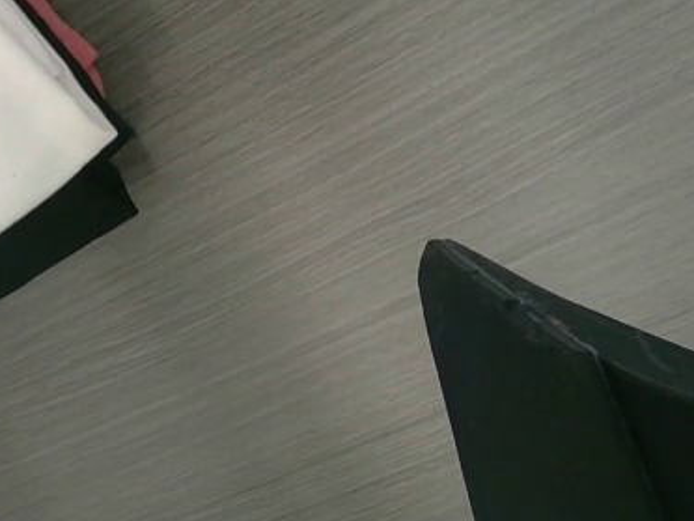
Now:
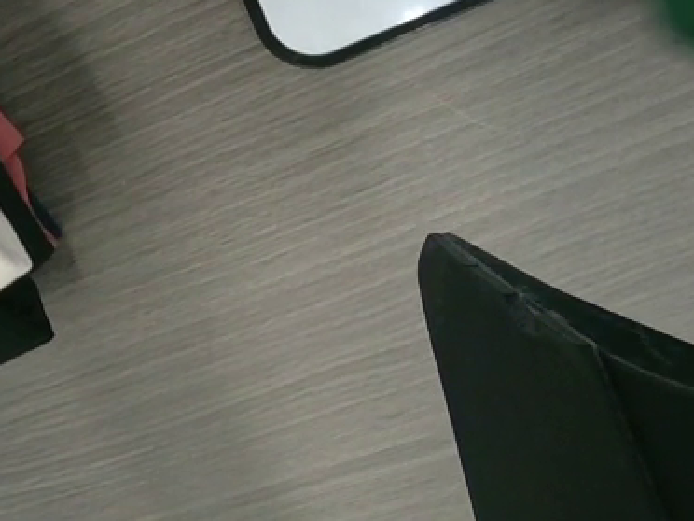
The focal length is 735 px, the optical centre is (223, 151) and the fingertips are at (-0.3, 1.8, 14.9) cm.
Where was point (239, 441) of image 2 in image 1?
[301, 295]
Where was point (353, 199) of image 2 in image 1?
[372, 74]
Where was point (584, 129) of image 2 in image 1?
out of view
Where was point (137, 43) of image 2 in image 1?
out of view
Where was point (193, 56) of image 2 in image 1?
out of view
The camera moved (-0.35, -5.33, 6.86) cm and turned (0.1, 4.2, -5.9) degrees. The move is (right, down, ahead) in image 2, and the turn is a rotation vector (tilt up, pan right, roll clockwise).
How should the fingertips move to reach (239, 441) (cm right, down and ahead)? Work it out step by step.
In image 1: (301, 295)
Lens distortion: small
Corrected for the turn = (301, 295) rotated by (-0.1, -4.2, 5.9) degrees = (232, 300)
Shift in y = 300 − 441 = -141 px
Pixels from centre = 300 − 151 = 149 px
Depth = (focal length × move down − pixels from centre × move ahead) / shift = (735 × (-5.33) − 149 × 6.86) / (-141) = (-3917.55 − 1022.14) / (-141) = -4939.69 / (-141) = 35.0 cm
Right of the camera = (x − centre x) × depth / focal length = (239 − 223) × 35.0 / 735 = 0.8 cm
Down from the camera = (y − centre y) × depth / focal length = (441 − 151) × 35.0 / 735 = 13.8 cm
Offset = (right, down, depth) − fingertips = (0.8, 13.8, 35.0) − (-0.3, 1.8, 14.9) = (1.1, 12.0, 20.1) cm
Between the fingers? no
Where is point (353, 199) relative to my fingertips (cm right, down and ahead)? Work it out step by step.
In image 1: (372, 74)
Lens distortion: small
Corrected for the turn = (372, 74) rotated by (-0.1, -4.2, 5.9) degrees = (324, 89)
Shift in y = 89 − 199 = -110 px
Pixels from centre = 89 − 151 = -62 px
Depth = (focal length × move down − pixels from centre × move ahead) / shift = (735 × (-5.33) − (-62) × 6.86) / (-110) = (-3917.55 − (-425.32)) / (-110) = -3492.23 / (-110) = 31.7 cm
Right of the camera = (x − centre x) × depth / focal length = (353 − 223) × 31.7 / 735 = 5.6 cm
Down from the camera = (y − centre y) × depth / focal length = (199 − 151) × 31.7 / 735 = 2.1 cm
Offset = (right, down, depth) − fingertips = (5.6, 2.1, 31.7) − (-0.3, 1.8, 14.9) = (5.9, 0.3, 16.8) cm
Between the fingers? no
